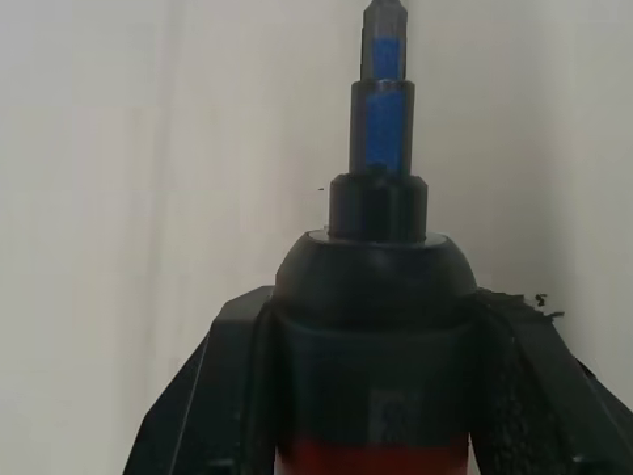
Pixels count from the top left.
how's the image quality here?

Soft and a bit blurry, dim on the dark parts

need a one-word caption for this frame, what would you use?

Tool

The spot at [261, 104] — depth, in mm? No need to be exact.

It's roughly 152 millimeters from the lens.

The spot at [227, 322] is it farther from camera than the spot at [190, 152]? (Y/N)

N

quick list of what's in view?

A dark stepped tool with blue markings and a red lower part, black gripper jaws on either side, and a pale surface with a few dark specks.

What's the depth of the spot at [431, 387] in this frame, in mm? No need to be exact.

Looks like 74 millimeters.

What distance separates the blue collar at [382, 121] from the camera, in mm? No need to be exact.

I'd say 80 millimeters.

